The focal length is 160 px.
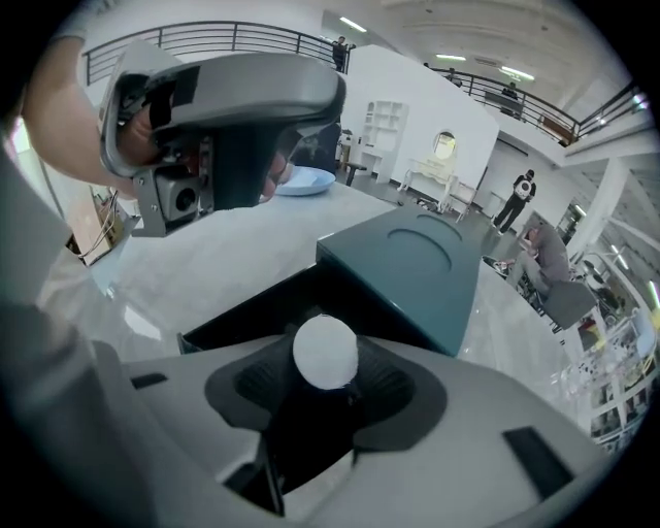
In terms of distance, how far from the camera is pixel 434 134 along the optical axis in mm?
2286

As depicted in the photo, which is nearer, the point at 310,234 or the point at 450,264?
the point at 450,264

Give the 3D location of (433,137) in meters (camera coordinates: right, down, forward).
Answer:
(2.176, -2.526, 2.338)

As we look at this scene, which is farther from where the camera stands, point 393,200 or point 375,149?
point 375,149

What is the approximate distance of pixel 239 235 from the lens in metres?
0.25

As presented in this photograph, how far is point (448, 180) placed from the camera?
2.30 meters

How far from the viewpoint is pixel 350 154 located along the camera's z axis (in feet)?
11.58

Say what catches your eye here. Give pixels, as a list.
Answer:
- small white ball (325, 353)

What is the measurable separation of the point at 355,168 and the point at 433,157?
2.79 meters

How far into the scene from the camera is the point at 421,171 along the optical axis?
8.706ft

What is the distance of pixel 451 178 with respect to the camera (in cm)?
222.7

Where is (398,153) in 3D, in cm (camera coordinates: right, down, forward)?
(166.3, -252.6, 306.5)

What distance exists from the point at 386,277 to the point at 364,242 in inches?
1.81

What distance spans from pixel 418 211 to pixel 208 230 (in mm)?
385

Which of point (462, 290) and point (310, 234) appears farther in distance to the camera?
point (310, 234)

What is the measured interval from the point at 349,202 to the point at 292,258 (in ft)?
0.79

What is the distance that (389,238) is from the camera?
0.541 feet

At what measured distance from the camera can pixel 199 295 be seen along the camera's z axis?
0.16m
